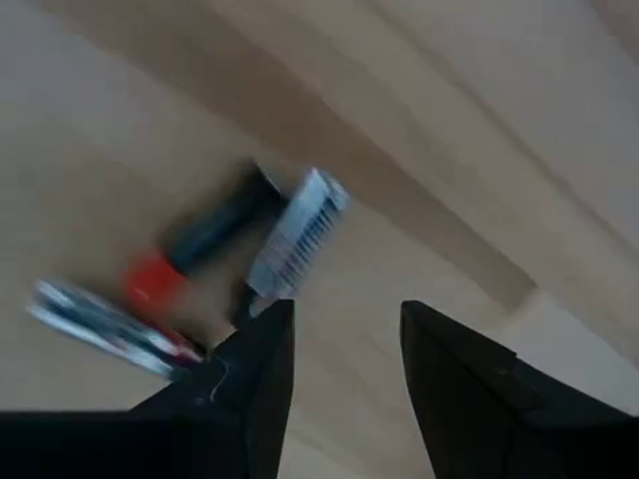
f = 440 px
### Find the distance between pixel (283, 96) and the camera.
~117 millimetres

### Which of pixel (481, 73) and pixel (362, 412) is at the front, depth-wise?
Pixel (481, 73)

### Depth of pixel (568, 350) from the viewer?
~153 millimetres

### How far into the scene is pixel (372, 305), counting from the camera?
~139 millimetres

### Quick one: depth of pixel (264, 306)?
~131 millimetres

### depth of pixel (509, 214)
~135 millimetres

### What is the distance between pixel (568, 350) and pixel (481, 73), measured point to point?
~98 millimetres

